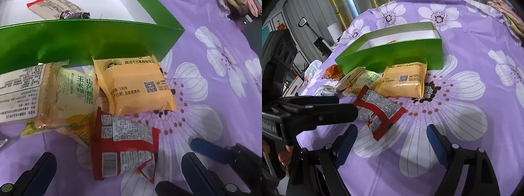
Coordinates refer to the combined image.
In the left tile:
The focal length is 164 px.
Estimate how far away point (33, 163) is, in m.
0.12
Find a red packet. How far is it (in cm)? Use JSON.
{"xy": [123, 147], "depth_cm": 13.7}
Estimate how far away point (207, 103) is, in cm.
24.2
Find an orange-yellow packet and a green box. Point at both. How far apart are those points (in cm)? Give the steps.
Orange-yellow packet: pixel (134, 85), depth ≈ 17.0 cm
Green box: pixel (68, 45), depth ≈ 15.5 cm
Gap in the image plane ≈ 7.9 cm
Depth gap = 17.0 - 15.5 = 1.5 cm
Total distance = √(gap in the image plane² + depth gap²) = √(7.9² + 1.5²) = 8.0 cm
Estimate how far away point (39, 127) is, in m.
0.12
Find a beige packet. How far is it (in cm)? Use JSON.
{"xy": [6, 96], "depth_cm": 11.4}
